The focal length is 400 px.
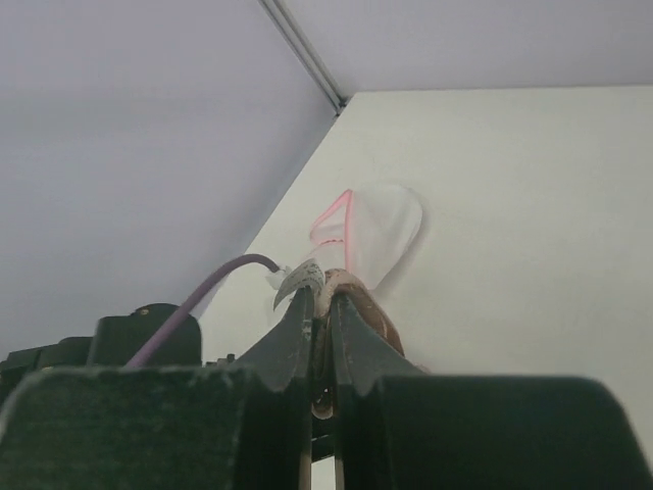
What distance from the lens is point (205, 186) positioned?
2.650 feet

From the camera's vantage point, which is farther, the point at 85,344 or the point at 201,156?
the point at 201,156

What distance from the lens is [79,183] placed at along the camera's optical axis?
0.656 m

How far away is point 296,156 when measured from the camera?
0.938 meters

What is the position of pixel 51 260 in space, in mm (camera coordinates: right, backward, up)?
(-463, -661, -17)

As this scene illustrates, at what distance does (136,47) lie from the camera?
655mm

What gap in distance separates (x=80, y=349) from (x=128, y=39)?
566 millimetres

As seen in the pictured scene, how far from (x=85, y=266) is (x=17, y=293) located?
103 mm

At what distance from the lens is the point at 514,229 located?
1.685 feet

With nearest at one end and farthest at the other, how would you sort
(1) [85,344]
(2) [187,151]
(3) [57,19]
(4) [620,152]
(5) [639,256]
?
(1) [85,344] < (5) [639,256] < (4) [620,152] < (3) [57,19] < (2) [187,151]

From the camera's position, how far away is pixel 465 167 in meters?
0.611

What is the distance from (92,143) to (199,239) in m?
0.266

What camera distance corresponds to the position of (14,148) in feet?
1.927

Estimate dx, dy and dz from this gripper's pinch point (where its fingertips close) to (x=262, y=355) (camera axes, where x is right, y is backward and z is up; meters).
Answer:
(-0.012, 0.065, -0.005)

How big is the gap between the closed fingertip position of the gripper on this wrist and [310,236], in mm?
514

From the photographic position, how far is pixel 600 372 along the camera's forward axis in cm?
38.5

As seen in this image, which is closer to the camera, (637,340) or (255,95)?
(637,340)

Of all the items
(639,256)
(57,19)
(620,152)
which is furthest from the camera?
(57,19)

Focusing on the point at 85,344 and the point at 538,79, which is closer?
the point at 85,344

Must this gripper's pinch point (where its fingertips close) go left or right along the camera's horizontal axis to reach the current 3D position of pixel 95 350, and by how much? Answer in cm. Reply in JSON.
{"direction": "left", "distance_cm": 13.8}

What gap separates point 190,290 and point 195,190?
0.705 ft

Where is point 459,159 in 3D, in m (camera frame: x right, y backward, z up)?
(0.208, -0.625, 0.143)

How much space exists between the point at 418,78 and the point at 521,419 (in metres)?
0.812

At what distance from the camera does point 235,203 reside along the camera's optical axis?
86.5 cm

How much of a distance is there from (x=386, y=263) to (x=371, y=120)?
0.389 meters

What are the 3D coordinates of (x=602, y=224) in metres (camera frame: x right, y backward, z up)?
(0.318, -0.456, 0.030)

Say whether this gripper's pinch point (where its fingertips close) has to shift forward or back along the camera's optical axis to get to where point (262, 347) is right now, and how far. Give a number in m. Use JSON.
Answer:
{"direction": "back", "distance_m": 0.060}
